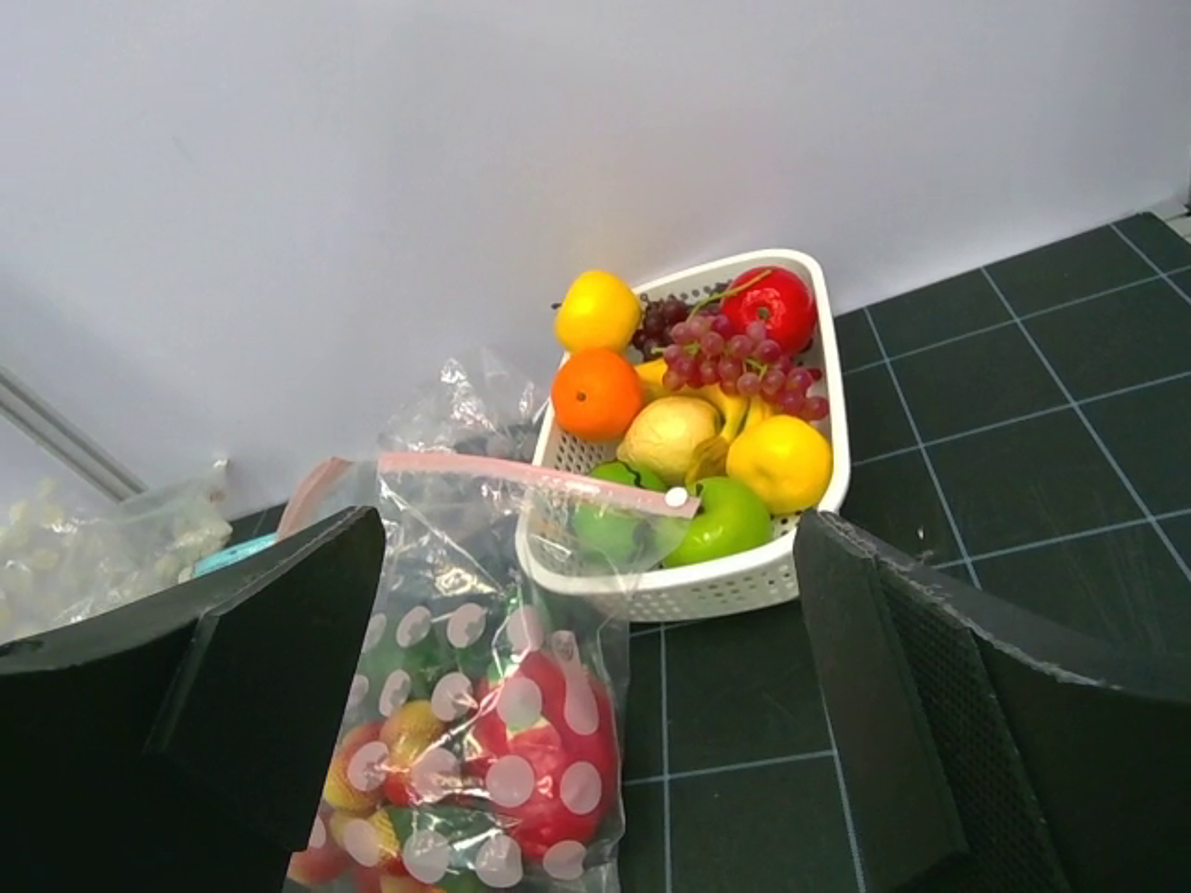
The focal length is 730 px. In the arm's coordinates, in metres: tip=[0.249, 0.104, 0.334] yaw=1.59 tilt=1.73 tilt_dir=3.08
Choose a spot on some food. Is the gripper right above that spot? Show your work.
Food: at (598, 399)
Spot straight below the gripper: below the picture
Offset right in the picture ≈ -0.101 m
Offset up in the picture ≈ 0.362 m
Picture right, in the arm's axes = (cos(yaw), sin(yaw)) = (cos(1.59), sin(1.59)) = (-0.019, 1.000)
Picture up, in the arm's axes = (-sin(yaw), cos(yaw)) = (-1.000, -0.019)
Move = offset right × picture right + offset up × picture up = -0.101 × (-0.019, 1.000) + 0.362 × (-1.000, -0.019) = (-0.360, -0.108) m
Goal = tip + move = (0.249, 0.104) + (-0.360, -0.108) = (-0.111, -0.004) m
Length of the move = √((-0.360)² + (-0.108)²) = 0.376 m
Lined up (within 0.02 m)? 0.376 ≥ 0.02, so no
